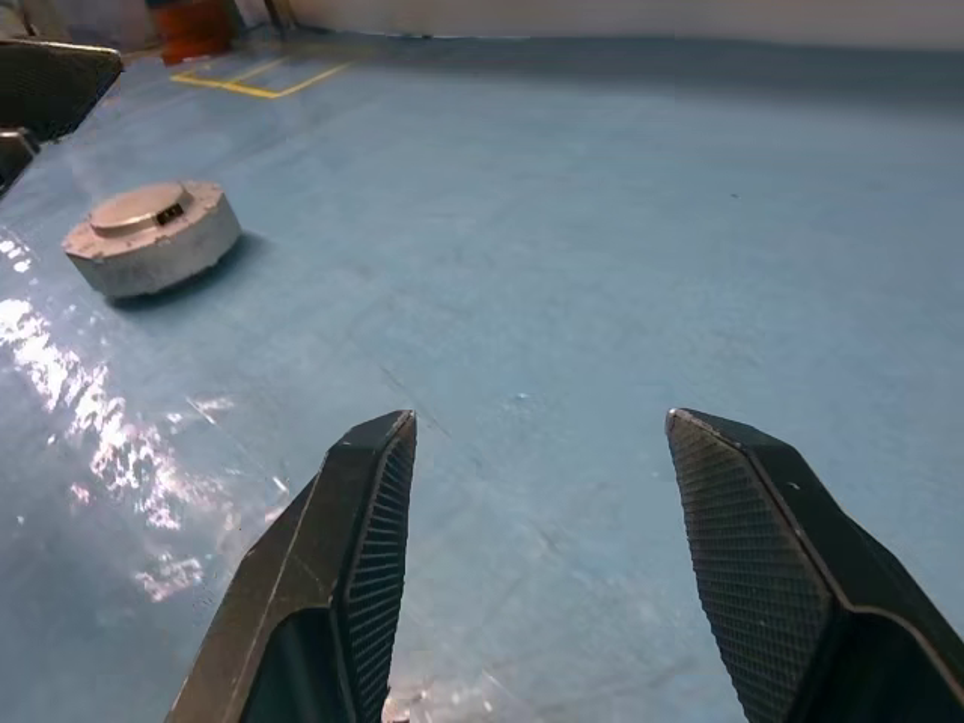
1. Width of the motor housing at (152, 240) please. Reply in plain English.
About 98mm, judging by the image.
2. Camera-to-motor housing at (152, 240) range? Reply in plain English.
The motor housing at (152, 240) sits about 350mm away.
3. what is distance between the motor housing at (152, 240) and the lid at (140, 210)
Reply in plain English.
Roughly 31mm in a straight line.
